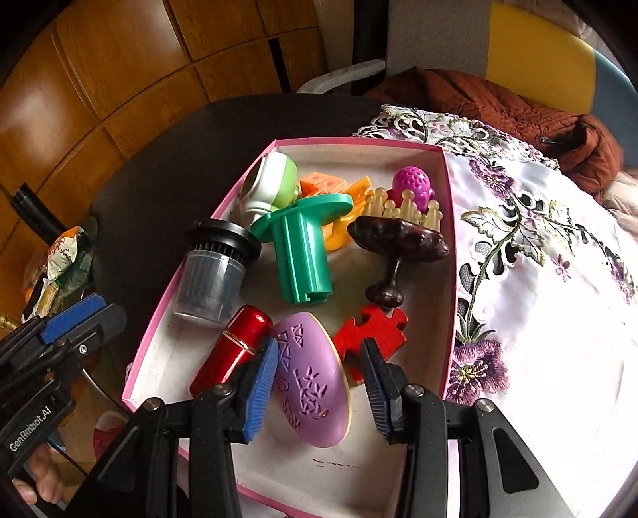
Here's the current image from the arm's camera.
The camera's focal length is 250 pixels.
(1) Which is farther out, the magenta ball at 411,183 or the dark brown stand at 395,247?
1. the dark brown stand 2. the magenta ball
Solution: 2. the magenta ball
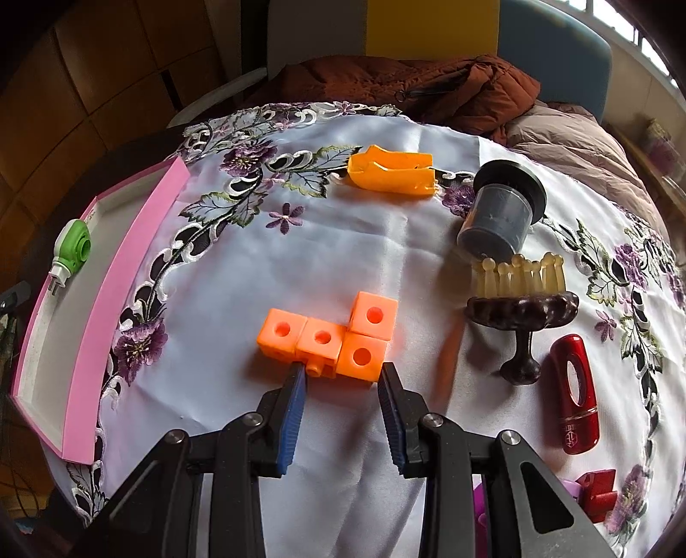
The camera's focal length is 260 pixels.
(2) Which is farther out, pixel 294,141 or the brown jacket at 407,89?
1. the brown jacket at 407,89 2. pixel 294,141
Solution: 1. the brown jacket at 407,89
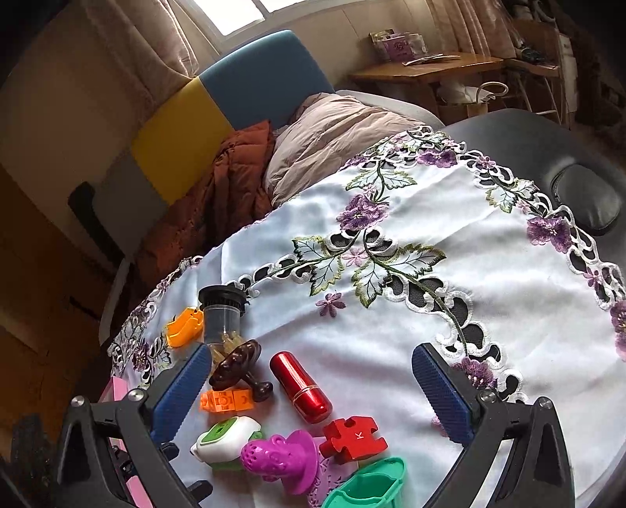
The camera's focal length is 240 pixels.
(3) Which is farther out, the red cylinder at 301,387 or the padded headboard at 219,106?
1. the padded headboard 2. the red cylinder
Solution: 1. the padded headboard
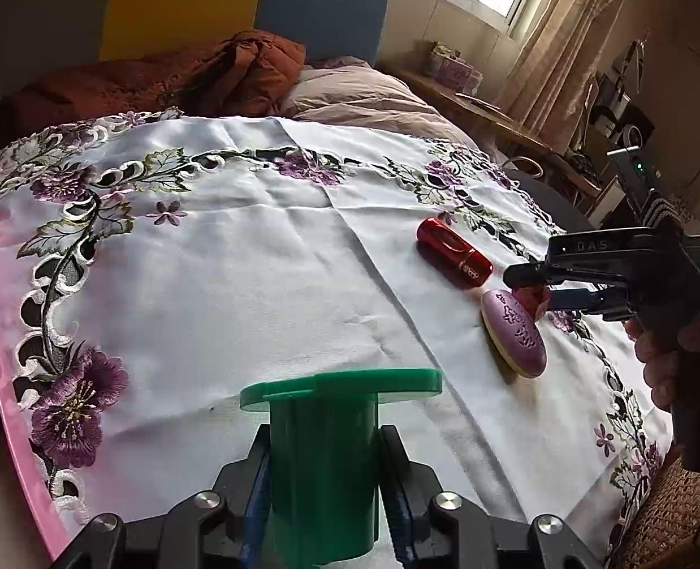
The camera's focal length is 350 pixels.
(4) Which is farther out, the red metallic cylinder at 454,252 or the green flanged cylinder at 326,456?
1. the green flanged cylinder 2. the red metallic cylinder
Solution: 2. the red metallic cylinder
